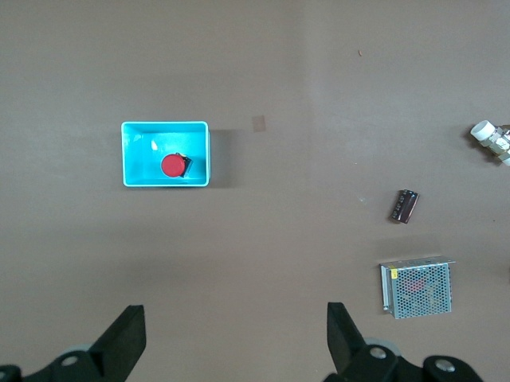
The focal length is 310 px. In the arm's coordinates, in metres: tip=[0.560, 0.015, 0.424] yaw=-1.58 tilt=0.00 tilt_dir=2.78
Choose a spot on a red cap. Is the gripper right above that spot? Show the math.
Red cap: pixel (172, 165)
Spot straight below the gripper: (252, 206)
Gap right in the picture ≈ -0.131 m
Gap up in the picture ≈ 0.081 m
Picture right, in the arm's axes = (cos(yaw), sin(yaw)) = (cos(-1.58), sin(-1.58)) = (-0.009, -1.000)
Picture up, in the arm's axes = (-sin(yaw), cos(yaw)) = (1.000, -0.009)
Move = gap right × picture right + gap up × picture up = -0.131 × (-0.009, -1.000) + 0.081 × (1.000, -0.009) = (0.082, 0.130) m
Goal = tip + move = (0.560, 0.015) + (0.082, 0.130) = (0.642, 0.145) m
Distance to move = √(0.082² + 0.130²) = 0.154 m
Lined up (within 0.02 m)? 0.154 ≥ 0.02, so no
